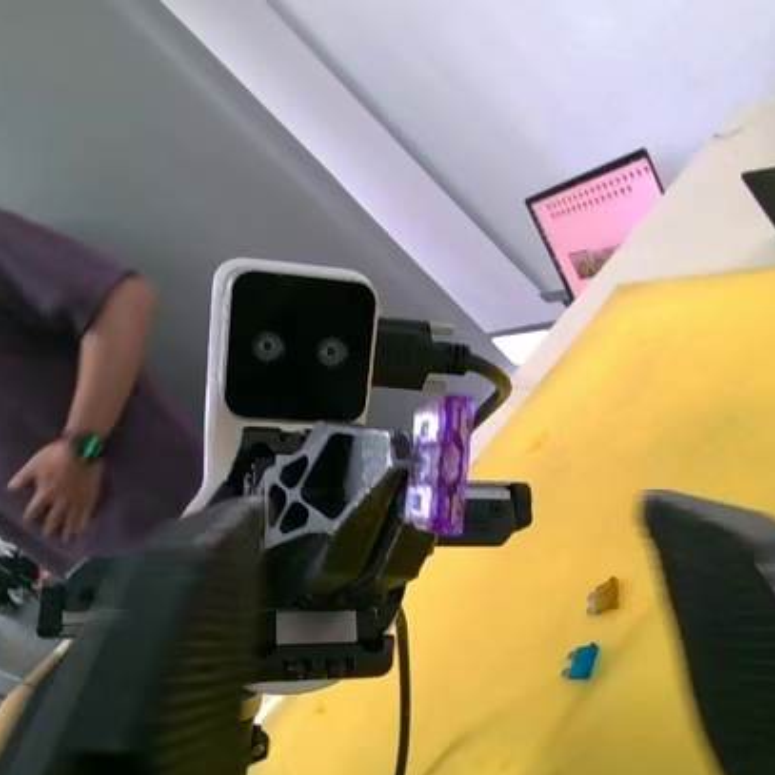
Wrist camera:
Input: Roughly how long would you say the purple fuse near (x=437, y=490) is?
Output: 2cm
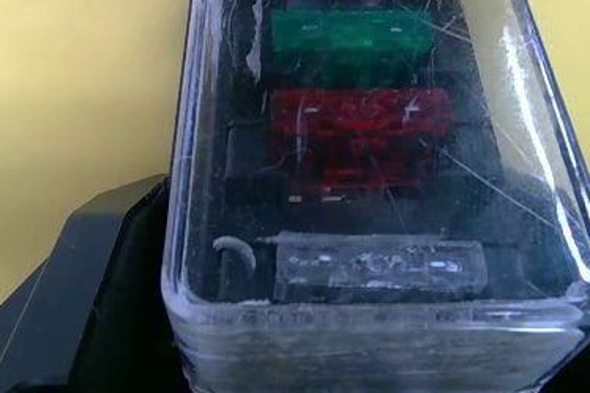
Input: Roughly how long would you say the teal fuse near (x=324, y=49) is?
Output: 2cm
